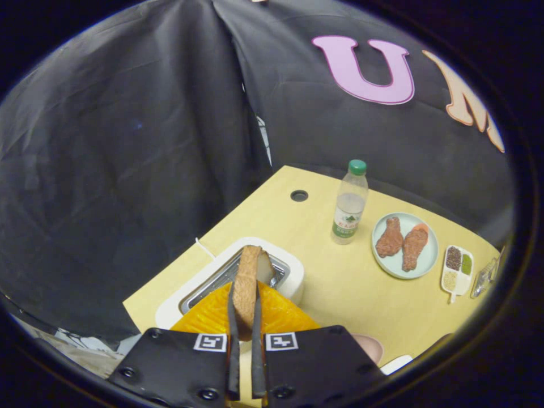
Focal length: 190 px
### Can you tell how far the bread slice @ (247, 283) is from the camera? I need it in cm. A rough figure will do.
12 centimeters

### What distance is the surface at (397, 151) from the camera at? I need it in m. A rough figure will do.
0.49 meters

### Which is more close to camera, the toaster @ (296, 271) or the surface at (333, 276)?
the toaster @ (296, 271)

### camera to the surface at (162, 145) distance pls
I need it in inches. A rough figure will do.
20 inches

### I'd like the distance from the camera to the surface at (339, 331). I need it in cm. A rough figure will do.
6 centimeters

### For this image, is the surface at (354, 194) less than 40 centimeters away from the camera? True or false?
true

